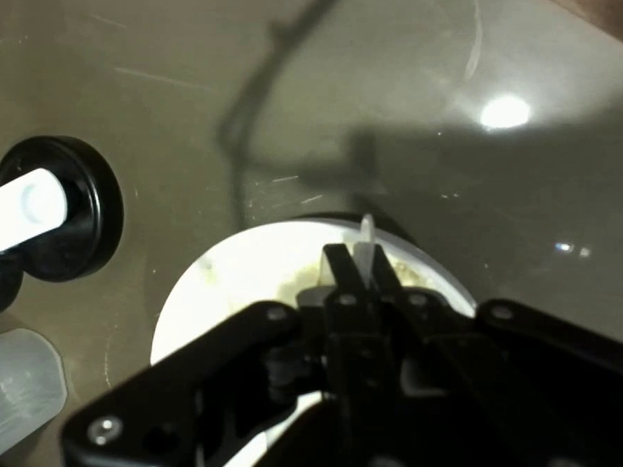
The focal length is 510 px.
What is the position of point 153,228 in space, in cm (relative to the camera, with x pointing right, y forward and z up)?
(-10.0, 31.7, 0.3)

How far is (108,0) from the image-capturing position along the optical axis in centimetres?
30.2

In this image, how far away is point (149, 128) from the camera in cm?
30.7

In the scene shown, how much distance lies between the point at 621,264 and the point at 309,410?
206 millimetres

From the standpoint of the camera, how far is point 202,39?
0.944 ft

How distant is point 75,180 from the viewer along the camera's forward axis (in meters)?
0.30

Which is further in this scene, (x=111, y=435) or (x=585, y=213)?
(x=585, y=213)

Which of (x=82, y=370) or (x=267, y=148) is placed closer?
(x=267, y=148)

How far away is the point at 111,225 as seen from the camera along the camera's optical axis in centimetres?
31.4

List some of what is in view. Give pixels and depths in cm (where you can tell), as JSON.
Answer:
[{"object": "measuring spoon", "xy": [366, 235]}, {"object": "white bowl", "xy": [215, 286], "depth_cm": 22.9}]

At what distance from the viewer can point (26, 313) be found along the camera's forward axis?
14.17 inches

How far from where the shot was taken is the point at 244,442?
0.367ft

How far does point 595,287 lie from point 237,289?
16.4cm

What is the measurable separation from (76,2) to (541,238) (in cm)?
30.0

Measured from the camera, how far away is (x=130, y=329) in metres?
0.33

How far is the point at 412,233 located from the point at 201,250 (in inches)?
4.94

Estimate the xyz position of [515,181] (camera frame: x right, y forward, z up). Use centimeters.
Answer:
(9.6, 25.2, 2.5)

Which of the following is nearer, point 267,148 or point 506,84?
point 506,84
